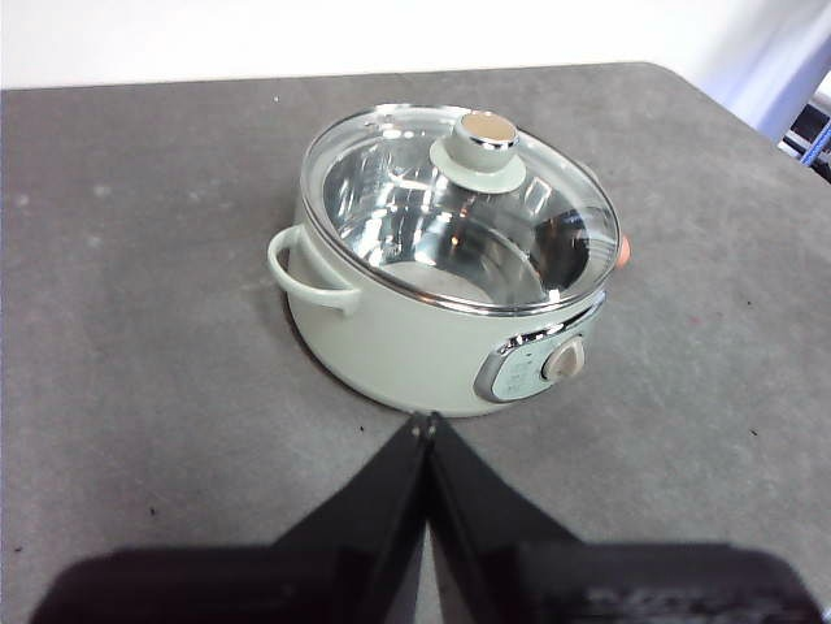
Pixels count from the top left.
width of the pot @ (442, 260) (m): 0.217
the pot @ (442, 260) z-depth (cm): 55.4
